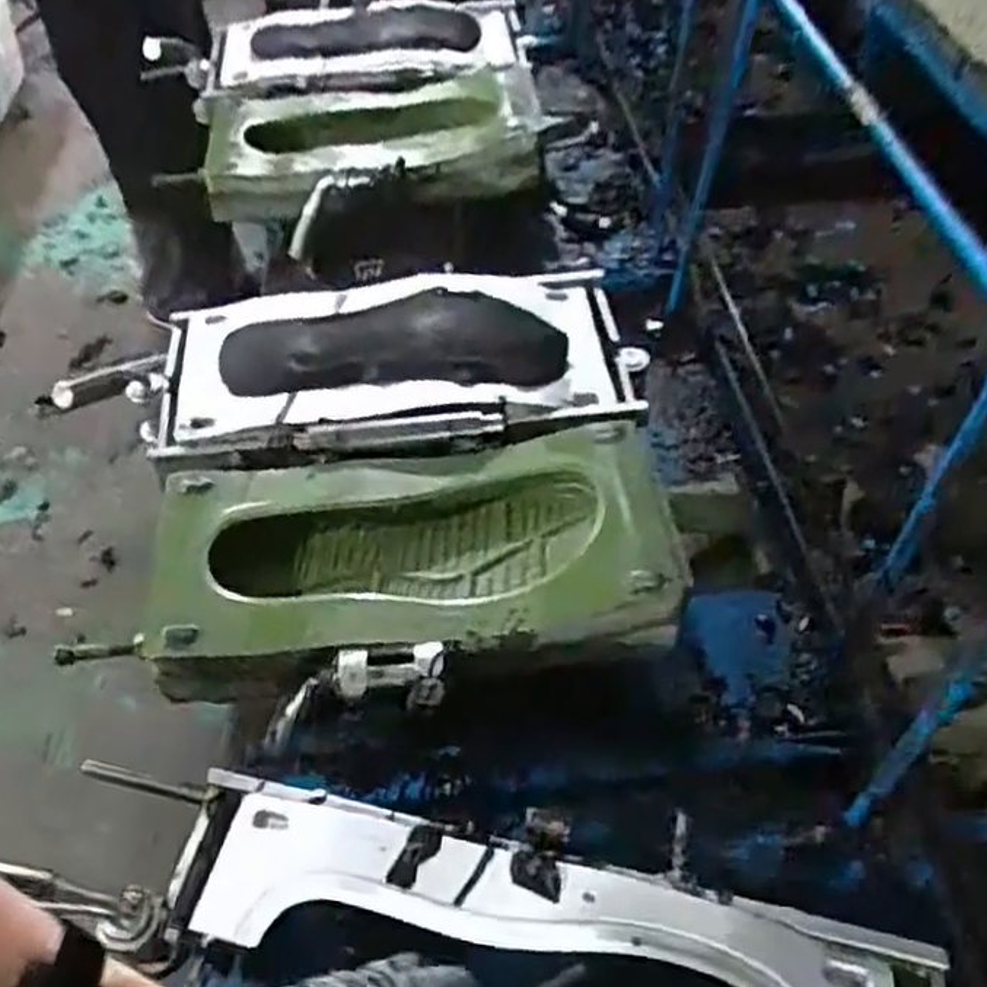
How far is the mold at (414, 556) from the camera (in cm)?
69.8
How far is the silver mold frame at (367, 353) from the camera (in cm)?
81.7
